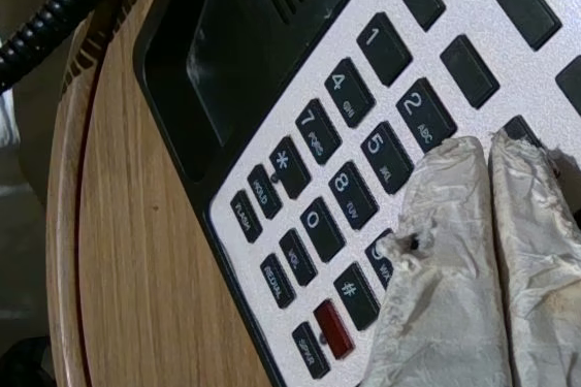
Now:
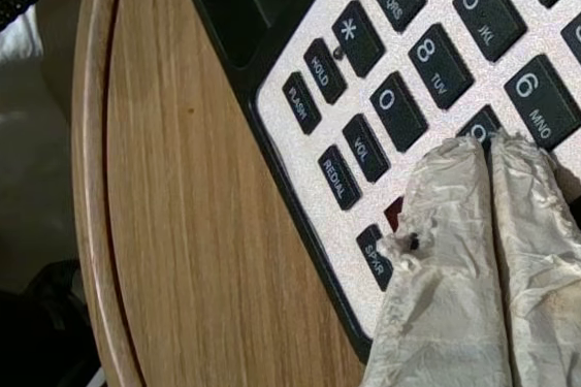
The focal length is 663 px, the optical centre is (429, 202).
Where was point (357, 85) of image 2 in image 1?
[290, 205]
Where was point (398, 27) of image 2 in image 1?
[320, 161]
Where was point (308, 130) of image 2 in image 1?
[251, 239]
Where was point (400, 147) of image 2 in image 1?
[325, 258]
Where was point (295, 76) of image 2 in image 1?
[241, 194]
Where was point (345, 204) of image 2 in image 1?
[282, 304]
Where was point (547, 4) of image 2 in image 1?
[432, 152]
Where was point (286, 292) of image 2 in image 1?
[239, 375]
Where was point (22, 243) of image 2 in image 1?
out of view
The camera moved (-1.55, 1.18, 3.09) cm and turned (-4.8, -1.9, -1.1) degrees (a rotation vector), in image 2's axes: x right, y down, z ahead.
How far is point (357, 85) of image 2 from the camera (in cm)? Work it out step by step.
Same point in image 1: (290, 205)
Lens distortion: small
Corrected for the turn = (290, 205) rotated by (4.8, 1.9, 1.1) degrees = (313, 147)
Parallax in y = 147 - 85 = 62 px
Pixels from centre = 147 - 202 = -55 px
Depth = (focal length * move down - pixels from centre * move ahead) / parallax = (663 * 1.18 - (-55) * 3.09) / 62 = (782.34 - (-169.95)) / 62 = 952.29 / 62 = 15.4 cm
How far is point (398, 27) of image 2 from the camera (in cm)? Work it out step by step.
Same point in image 1: (320, 161)
Lens distortion: small
Corrected for the turn = (320, 161) rotated by (4.8, 1.9, 1.1) degrees = (343, 103)
Parallax in y = 103 - 27 = 76 px
Pixels from centre = 103 - 202 = -99 px
Depth = (focal length * move down - pixels from centre * move ahead) / parallax = (663 * 1.18 - (-99) * 3.09) / 76 = (782.34 - (-305.91)) / 76 = 1088.25 / 76 = 14.3 cm
